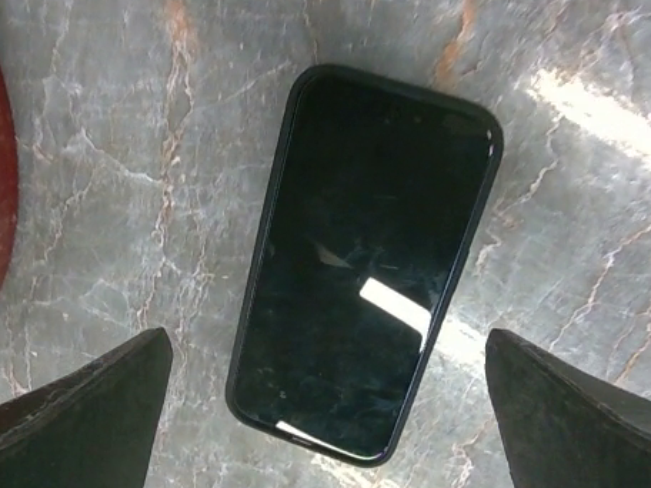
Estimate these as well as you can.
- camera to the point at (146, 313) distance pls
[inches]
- ~9.7 in.
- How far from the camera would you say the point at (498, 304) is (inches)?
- ~8.2 in.
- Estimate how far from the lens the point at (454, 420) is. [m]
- ~0.225 m.
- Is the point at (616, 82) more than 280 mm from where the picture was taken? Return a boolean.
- False
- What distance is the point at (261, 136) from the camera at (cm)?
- ~21.2 cm.
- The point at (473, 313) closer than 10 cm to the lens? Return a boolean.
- False
